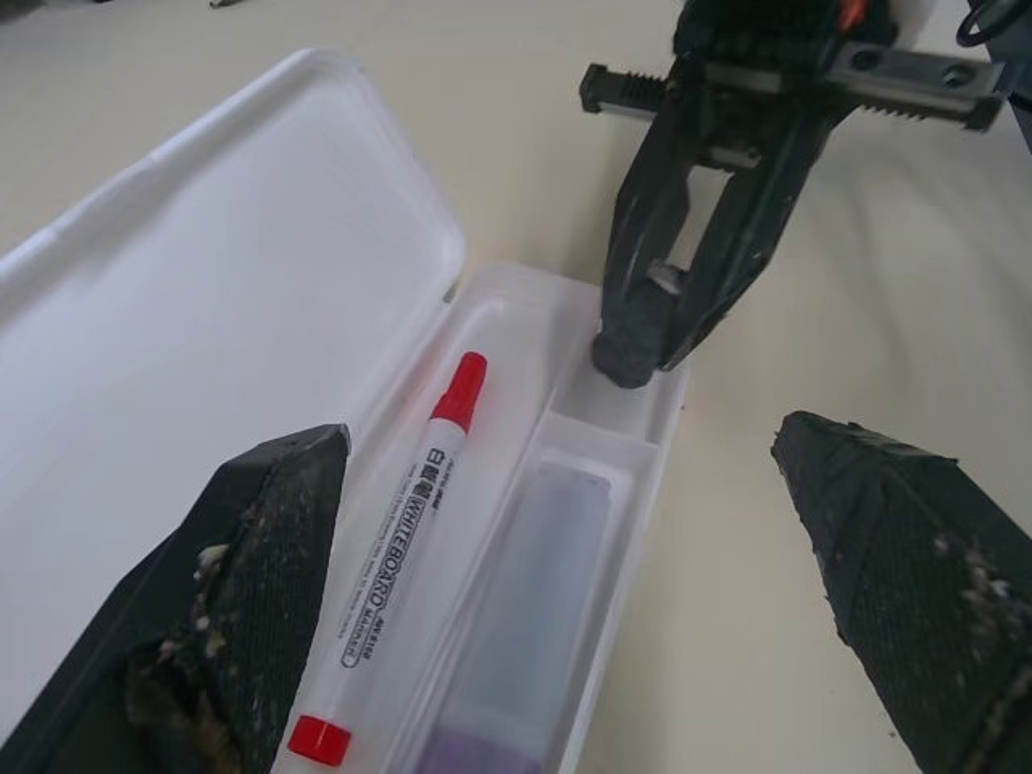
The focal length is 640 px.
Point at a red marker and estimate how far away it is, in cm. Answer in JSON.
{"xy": [320, 737], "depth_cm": 14.8}
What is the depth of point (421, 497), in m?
0.188
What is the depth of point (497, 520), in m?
0.191
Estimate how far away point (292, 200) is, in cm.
18.6
